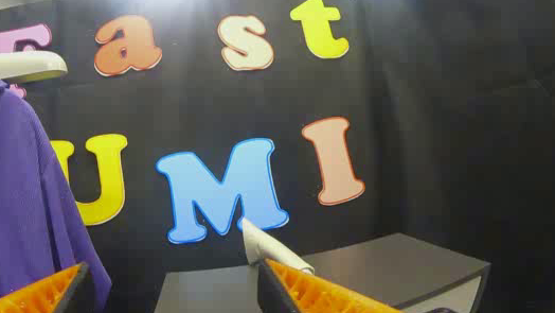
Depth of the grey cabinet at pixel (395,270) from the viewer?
Roughly 57.8 centimetres.
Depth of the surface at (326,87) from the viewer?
Roughly 112.2 centimetres.
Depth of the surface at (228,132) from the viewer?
Roughly 102.2 centimetres.
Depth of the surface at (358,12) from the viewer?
Roughly 119.5 centimetres.
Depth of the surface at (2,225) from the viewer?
Roughly 35.3 centimetres.
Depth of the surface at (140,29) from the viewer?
Roughly 99.9 centimetres.
